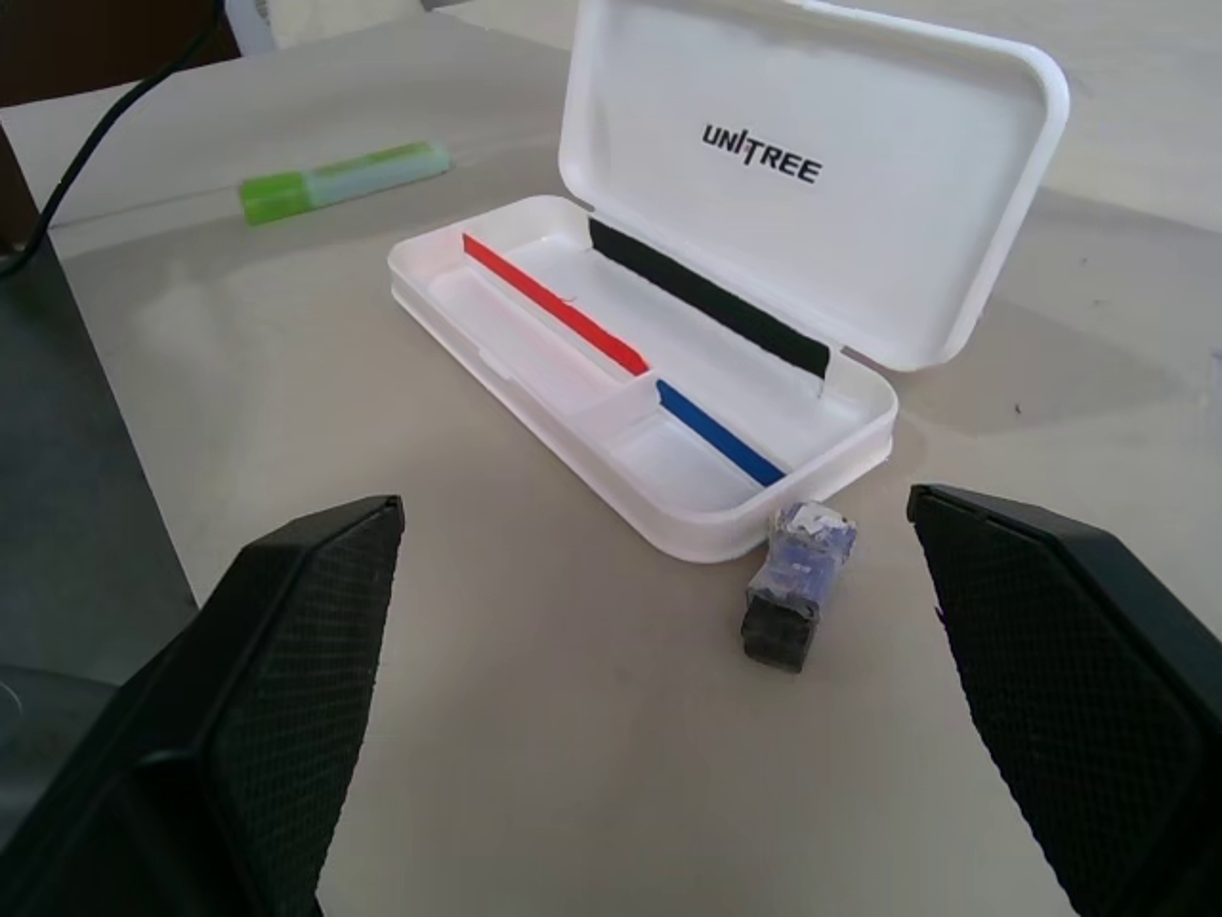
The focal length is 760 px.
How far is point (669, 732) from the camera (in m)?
0.16
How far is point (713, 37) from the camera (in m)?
0.24
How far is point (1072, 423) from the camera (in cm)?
22.2
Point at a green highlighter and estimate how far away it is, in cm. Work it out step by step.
Pixel: (277, 195)
Edges: (243, 204), (447, 153)
Size in the image = √((447 − 243)² + (204 − 153)²) = 210 px
Physical size ≈ 10.8 cm
Depth = focal length × physical size ÷ size in the image = 760 × 10.8 ÷ 210 = 39.1 cm
